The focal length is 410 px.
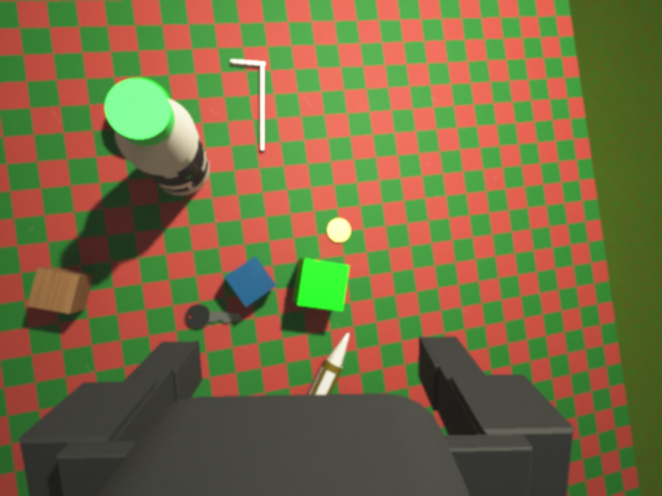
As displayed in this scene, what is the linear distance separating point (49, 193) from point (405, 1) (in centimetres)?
33.7

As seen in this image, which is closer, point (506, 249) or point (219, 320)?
point (219, 320)

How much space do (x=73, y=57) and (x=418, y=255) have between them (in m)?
0.318

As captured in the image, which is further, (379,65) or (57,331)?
(379,65)

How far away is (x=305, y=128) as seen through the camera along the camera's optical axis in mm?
345

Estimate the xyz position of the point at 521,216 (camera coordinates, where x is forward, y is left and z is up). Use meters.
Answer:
(0.383, -0.179, 0.030)

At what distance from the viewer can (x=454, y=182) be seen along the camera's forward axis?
0.370 metres

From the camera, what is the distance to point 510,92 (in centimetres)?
38.5

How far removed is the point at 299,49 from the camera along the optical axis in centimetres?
34.7

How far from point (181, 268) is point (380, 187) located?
17.9cm

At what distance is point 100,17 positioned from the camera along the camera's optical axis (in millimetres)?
317

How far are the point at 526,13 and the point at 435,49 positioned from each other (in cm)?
10.6

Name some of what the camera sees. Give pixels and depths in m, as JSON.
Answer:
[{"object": "coin", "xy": [339, 230], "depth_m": 0.346}, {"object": "bottle", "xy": [157, 136], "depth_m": 0.204}, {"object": "cube", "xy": [250, 280], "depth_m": 0.305}, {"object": "block", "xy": [321, 284], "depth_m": 0.307}, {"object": "marker", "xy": [330, 370], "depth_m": 0.326}, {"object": "hex key", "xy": [261, 94], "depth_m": 0.335}]

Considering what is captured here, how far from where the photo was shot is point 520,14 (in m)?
0.390

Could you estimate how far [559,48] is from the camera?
397 millimetres

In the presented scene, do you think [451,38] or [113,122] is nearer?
[113,122]

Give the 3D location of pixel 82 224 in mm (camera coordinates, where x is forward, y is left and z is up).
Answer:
(309, 189, 18)

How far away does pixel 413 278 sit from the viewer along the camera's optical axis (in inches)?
14.14
